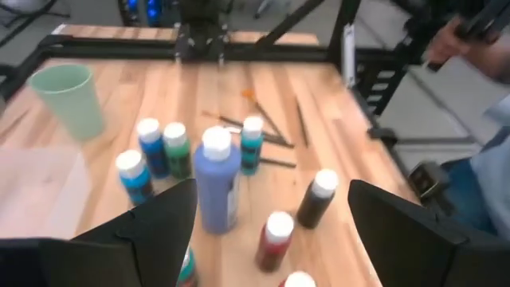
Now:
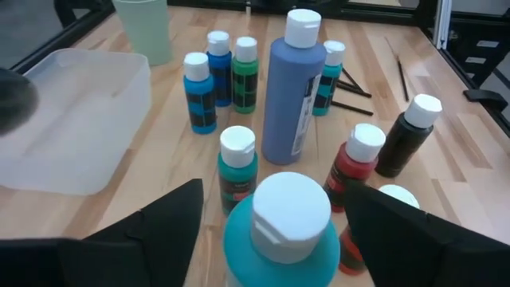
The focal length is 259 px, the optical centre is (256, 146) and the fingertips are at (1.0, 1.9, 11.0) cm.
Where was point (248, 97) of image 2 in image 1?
[184, 172]
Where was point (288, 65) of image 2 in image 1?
[211, 174]
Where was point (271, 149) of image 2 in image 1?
[210, 225]
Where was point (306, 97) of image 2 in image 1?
[230, 191]
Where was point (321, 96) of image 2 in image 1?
[248, 163]
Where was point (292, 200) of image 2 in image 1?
out of view
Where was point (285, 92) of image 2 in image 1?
[213, 192]
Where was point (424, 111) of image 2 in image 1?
[323, 188]
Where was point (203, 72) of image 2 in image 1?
[138, 169]
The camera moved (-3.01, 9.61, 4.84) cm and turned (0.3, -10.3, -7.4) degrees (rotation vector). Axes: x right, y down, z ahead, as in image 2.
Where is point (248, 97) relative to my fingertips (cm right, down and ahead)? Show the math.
Match in image 1: (184, 172)
Lens distortion: small
With the camera's turn undone = (184, 172) rotated by (-0.3, 10.3, 7.4) degrees = (229, 166)
Parallax in y = 166 - 97 = 69 px
Pixels from centre = 166 - 146 = 20 px
Depth = (focal length * move down - pixels from centre * move ahead) / parallax = (259 * 9.61 - 20 * 4.84) / 69 = (2488.99 - 96.8) / 69 = 2392.19 / 69 = 34.7 cm
Right of the camera = (x - centre x) * depth / focal length = (248 - 256) * 34.7 / 259 = -1.1 cm
Down from the camera = (y - centre y) * depth / focal length = (97 - 146) * 34.7 / 259 = -6.6 cm
From the fingertips = (right, down, depth) - fingertips = (-1.1, -6.6, 34.7) - (1.0, 1.9, 11.0) = (-2.1, -8.5, 23.7) cm
Would closing now pinch that exact spot? no
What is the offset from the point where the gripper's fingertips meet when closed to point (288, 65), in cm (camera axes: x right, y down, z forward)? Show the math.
Match in image 1: (211, 174)
Lens distortion: small
With the camera's turn undone = (211, 174) rotated by (-0.3, 10.3, 7.4) degrees = (255, 172)
Parallax in y = 172 - 65 = 107 px
Pixels from centre = 172 - 146 = 26 px
Depth = (focal length * move down - pixels from centre * move ahead) / parallax = (259 * 9.61 - 26 * 4.84) / 107 = (2488.99 - 125.84) / 107 = 2363.15 / 107 = 22.1 cm
Right of the camera = (x - centre x) * depth / focal length = (288 - 256) * 22.1 / 259 = 2.7 cm
Down from the camera = (y - centre y) * depth / focal length = (65 - 146) * 22.1 / 259 = -6.9 cm
From the fingertips = (right, down, depth) - fingertips = (2.7, -6.9, 22.1) - (1.0, 1.9, 11.0) = (1.7, -8.8, 11.1) cm
Would closing now pinch that exact spot? no
